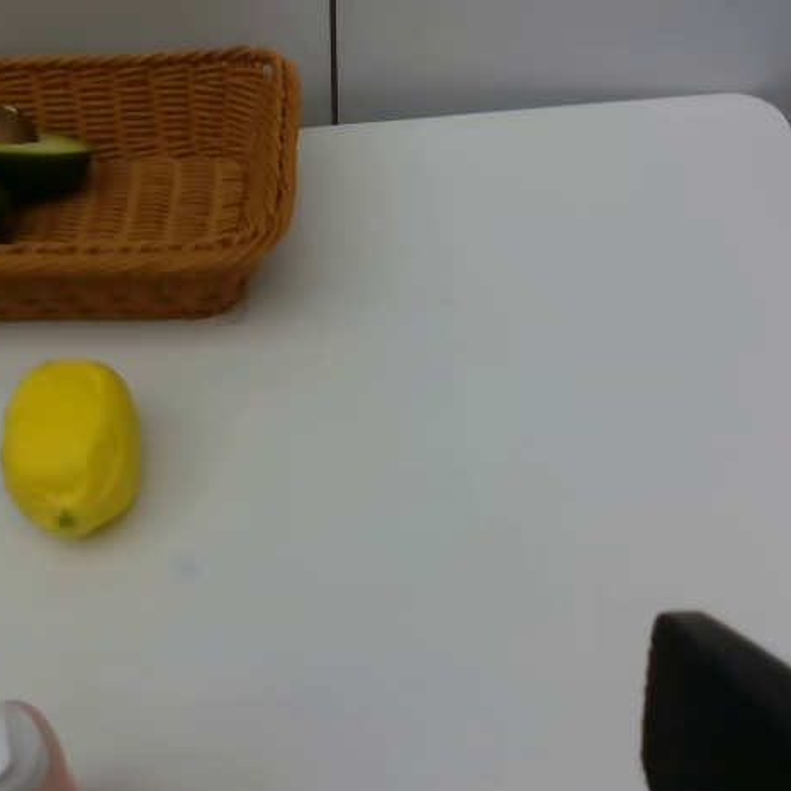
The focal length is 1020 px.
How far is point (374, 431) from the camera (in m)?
0.479
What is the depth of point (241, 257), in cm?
48.1
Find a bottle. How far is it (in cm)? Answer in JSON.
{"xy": [5, 762], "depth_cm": 27.4}
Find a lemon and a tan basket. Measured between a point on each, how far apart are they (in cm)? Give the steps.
Lemon: pixel (70, 448), depth: about 42.2 cm
Tan basket: pixel (190, 131), depth: about 62.4 cm
Gap across the image: about 19.0 cm
Depth gap = 62.4 - 42.2 = 20.2 cm
Straight-line distance = sqrt(gap across the image^2 + depth gap^2) = sqrt(19.0^2 + 20.2^2) = 27.7 cm
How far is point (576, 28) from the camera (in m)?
0.629
